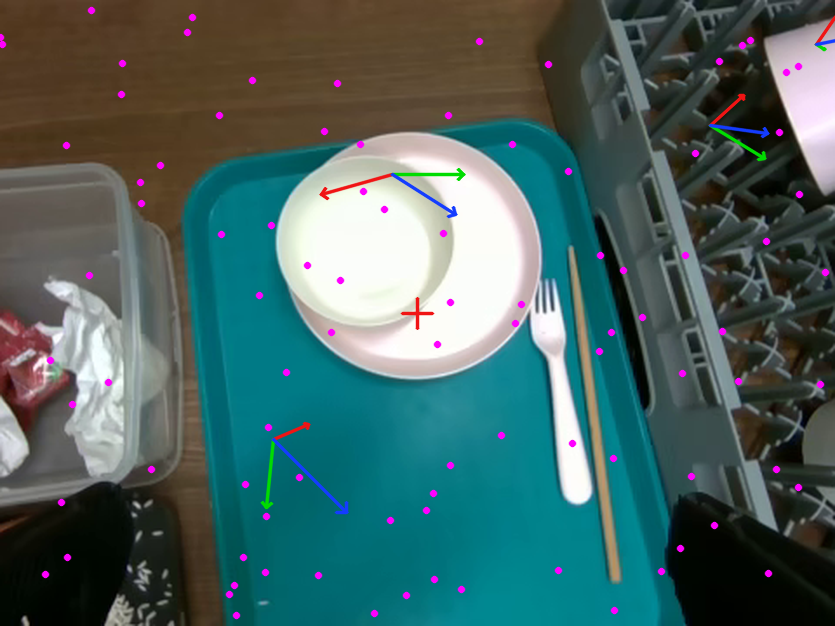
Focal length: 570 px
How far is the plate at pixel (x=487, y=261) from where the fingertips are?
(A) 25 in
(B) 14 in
(B)
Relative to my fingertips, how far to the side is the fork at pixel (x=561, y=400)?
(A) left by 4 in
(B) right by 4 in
(B)
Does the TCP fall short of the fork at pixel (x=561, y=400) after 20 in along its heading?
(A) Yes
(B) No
(B)
